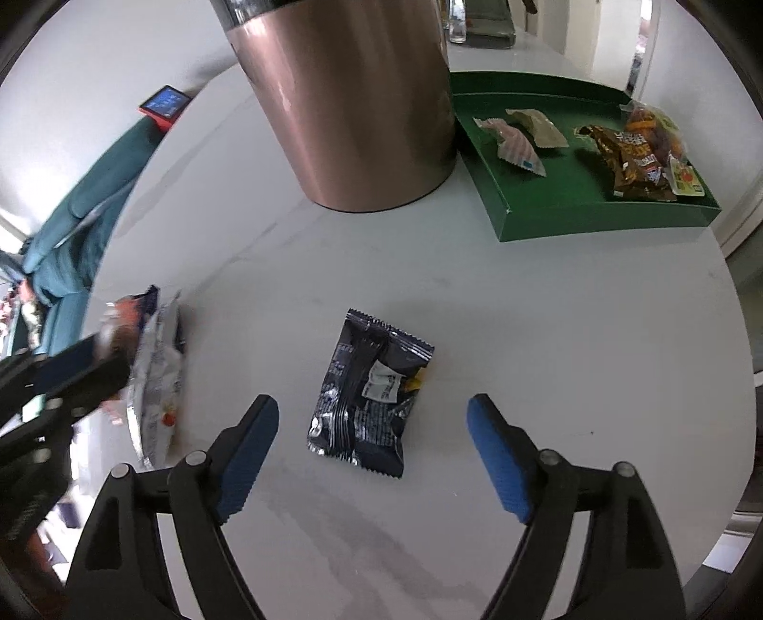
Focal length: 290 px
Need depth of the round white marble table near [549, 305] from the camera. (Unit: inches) approx. 6.5 in
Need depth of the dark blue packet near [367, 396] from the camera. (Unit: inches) approx. 6.0 in
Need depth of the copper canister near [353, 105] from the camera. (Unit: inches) approx. 5.2 in
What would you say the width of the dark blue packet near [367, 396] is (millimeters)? approx. 51 mm
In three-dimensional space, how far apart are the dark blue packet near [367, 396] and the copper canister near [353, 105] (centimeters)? approx. 16.2 cm
